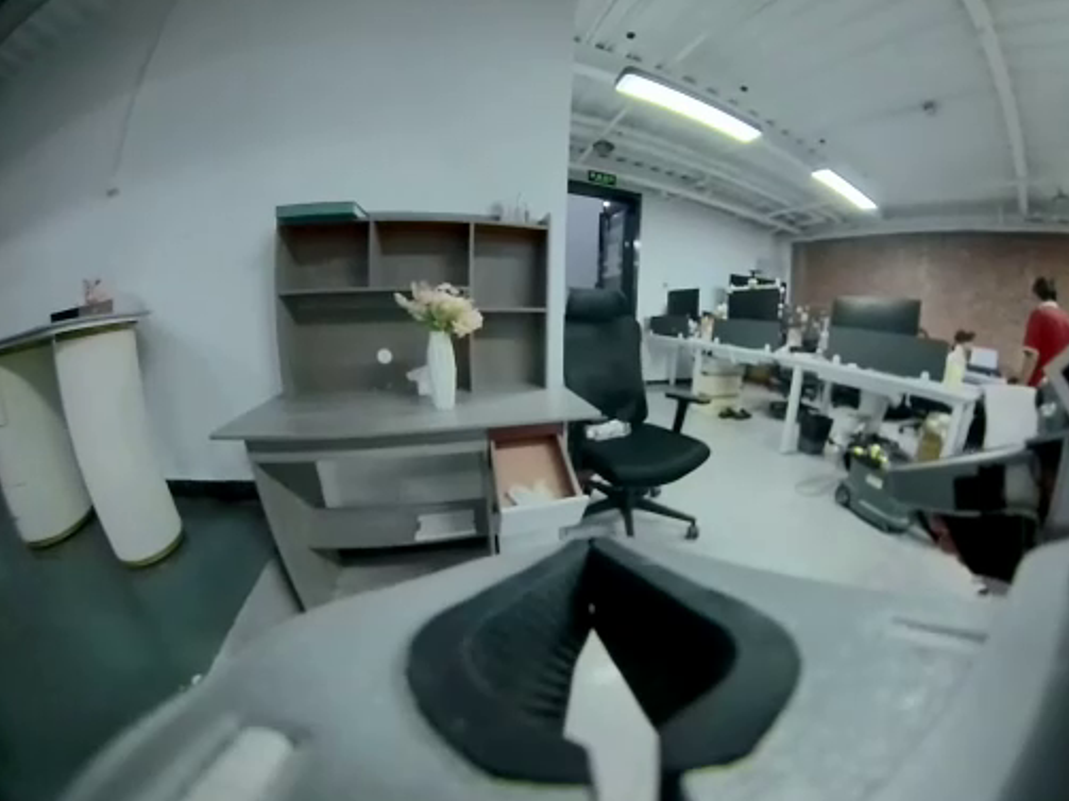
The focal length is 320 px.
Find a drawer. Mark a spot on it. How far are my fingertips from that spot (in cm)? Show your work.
Where the fingertips would meet: pixel (596, 529), depth ≈ 11.0 cm
Drawer: pixel (530, 459), depth ≈ 85.3 cm
Ahead = object depth - fingertip depth = 85.3 - 11.0 = 74.3 cm
Right of the fingertips ≈ -12.7 cm
Down from the fingertips ≈ 15.9 cm
Total distance = sqrt(ahead^2 + right^2 + down^2) = sqrt(74.3^2 + (-12.7)^2 + 15.9^2) = 77.0 cm
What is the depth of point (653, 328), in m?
3.859
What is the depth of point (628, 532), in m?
1.246
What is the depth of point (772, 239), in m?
4.291
